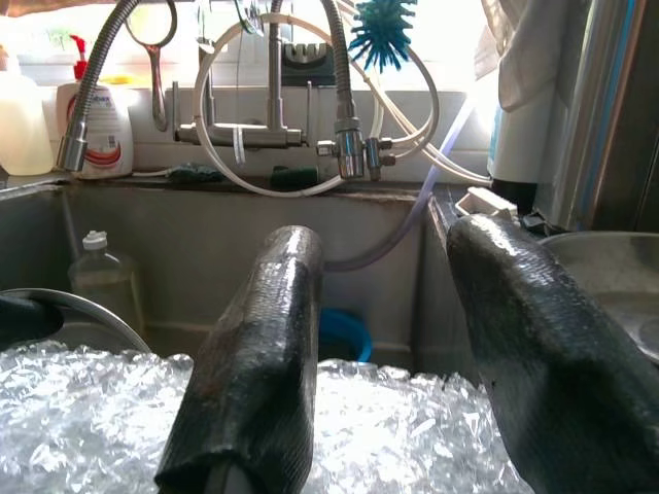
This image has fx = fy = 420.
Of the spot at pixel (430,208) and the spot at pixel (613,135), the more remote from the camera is the spot at pixel (430,208).
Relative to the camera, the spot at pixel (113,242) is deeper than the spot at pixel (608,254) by 36.1 centimetres.
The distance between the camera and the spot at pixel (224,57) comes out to 55.1 centimetres.
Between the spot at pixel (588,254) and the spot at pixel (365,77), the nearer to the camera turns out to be the spot at pixel (588,254).
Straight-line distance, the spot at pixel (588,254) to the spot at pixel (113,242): 58.8 centimetres.
